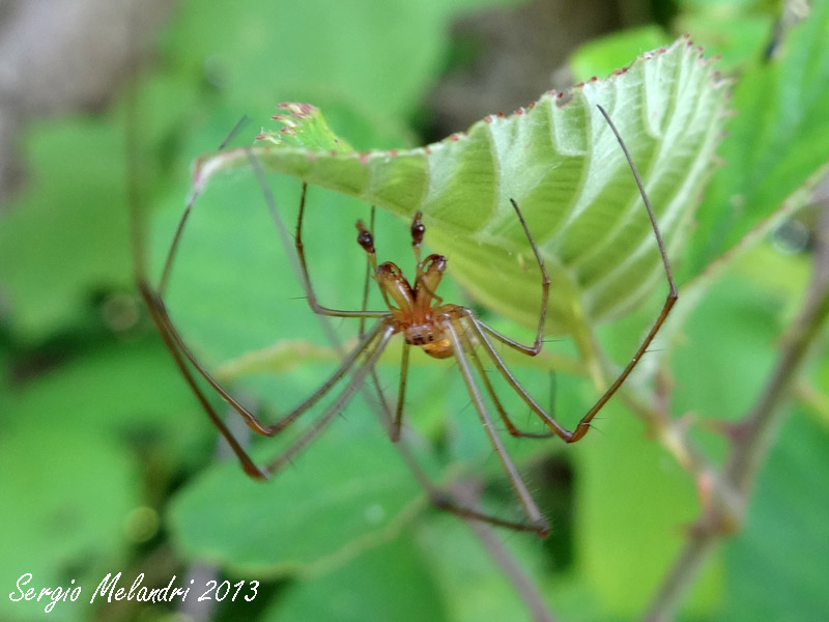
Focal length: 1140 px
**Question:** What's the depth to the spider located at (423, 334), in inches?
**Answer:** about 2.4 in

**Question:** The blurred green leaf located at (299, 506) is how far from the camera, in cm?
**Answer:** about 7.1 cm

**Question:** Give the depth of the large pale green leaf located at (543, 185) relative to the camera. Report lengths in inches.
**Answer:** about 1.8 in

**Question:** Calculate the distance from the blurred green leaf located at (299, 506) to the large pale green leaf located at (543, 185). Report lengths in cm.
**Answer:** about 3.2 cm

